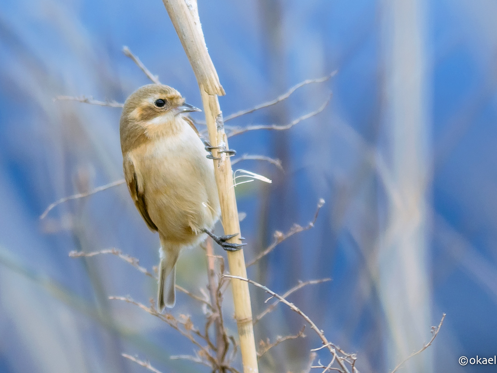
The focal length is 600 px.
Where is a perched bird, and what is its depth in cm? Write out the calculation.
Pixel: (169, 176)
Endpoints: (150, 84), (174, 303)
Span in the image = sqrt((174 - 150)^2 + (303 - 84)^2) = 220 px
True span ≈ 9.9 cm
Depth = focal length * true span / span in the image = 600 * 9.9 / 220 = 27.0 cm
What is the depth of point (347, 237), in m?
0.39
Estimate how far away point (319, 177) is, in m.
0.40
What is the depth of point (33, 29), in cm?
39.8
